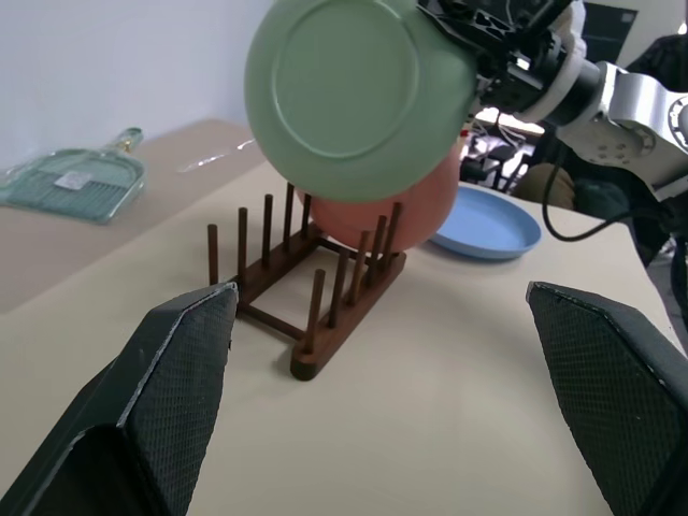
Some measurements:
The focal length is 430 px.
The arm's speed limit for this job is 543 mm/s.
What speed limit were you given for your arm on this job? 543 mm/s
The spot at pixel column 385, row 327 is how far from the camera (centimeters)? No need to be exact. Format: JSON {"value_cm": 39}
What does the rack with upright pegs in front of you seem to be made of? It seems to be made of dark brown wood.
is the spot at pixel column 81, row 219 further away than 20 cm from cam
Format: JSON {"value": true}
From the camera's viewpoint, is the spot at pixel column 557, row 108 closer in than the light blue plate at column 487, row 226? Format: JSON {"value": true}
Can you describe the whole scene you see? A pale table holds a dark peg rack, a blue plate and a teal dustpan near the wall. Another robot arm reaches in from the upper right, gripping a green plate above the rack, with a pinkish-red dish behind it. Your own dark gripper fingers show at the left and right edges.
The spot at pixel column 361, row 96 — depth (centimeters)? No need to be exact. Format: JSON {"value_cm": 31}
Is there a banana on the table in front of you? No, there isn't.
